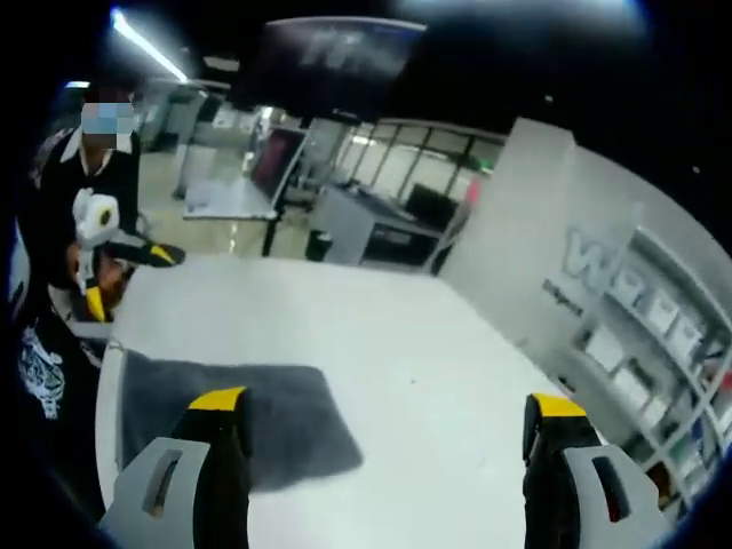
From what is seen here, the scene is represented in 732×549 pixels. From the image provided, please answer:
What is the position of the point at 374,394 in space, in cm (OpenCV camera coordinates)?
(-1.4, 19.7, 41.0)

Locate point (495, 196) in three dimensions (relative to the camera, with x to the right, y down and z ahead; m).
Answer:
(1.303, -1.029, 2.436)

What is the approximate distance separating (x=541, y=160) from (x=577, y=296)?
1.51 m

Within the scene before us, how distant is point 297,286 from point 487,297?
8.014 ft

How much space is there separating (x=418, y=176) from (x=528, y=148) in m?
2.24

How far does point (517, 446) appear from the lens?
0.39 metres

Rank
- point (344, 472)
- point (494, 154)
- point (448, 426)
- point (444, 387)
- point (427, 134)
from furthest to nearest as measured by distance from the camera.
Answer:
point (427, 134)
point (494, 154)
point (444, 387)
point (448, 426)
point (344, 472)

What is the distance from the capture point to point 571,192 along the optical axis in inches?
71.92

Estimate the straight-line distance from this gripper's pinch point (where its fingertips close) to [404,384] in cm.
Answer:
36.3

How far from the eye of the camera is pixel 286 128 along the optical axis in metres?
0.60

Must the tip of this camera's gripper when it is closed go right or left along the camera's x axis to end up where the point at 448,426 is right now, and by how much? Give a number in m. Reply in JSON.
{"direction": "right", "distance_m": 0.117}

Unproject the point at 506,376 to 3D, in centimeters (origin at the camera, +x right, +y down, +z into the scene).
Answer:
(37.8, 27.9, 63.6)

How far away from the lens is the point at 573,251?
6.093 feet

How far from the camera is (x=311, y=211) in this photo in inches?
130.31

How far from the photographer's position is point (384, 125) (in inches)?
184.53

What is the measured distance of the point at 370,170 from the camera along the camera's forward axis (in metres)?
4.92

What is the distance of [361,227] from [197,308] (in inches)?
80.07

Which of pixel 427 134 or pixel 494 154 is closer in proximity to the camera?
pixel 494 154

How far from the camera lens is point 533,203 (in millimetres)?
2156

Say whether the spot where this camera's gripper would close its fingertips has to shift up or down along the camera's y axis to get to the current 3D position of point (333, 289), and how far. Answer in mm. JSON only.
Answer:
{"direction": "up", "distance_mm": 44}

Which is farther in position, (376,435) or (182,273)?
(182,273)

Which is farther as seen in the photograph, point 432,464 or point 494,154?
point 494,154

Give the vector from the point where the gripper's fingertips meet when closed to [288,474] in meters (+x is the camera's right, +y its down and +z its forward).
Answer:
(-0.123, 0.169, 0.081)

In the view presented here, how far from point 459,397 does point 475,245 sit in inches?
97.86

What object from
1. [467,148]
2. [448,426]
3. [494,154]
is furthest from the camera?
[467,148]

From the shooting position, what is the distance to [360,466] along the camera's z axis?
27.4 cm

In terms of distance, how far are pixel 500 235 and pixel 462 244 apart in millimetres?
490
